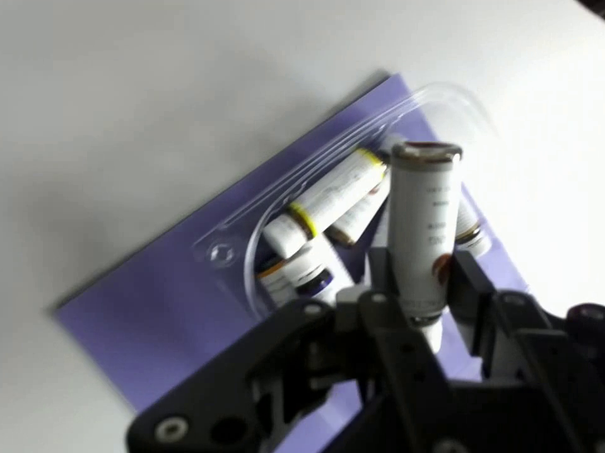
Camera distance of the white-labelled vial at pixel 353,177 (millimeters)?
261 millimetres.

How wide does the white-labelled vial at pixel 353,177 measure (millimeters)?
23 millimetres.

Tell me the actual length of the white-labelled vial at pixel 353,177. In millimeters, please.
79 millimetres.

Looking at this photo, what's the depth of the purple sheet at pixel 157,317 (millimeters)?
270 millimetres.

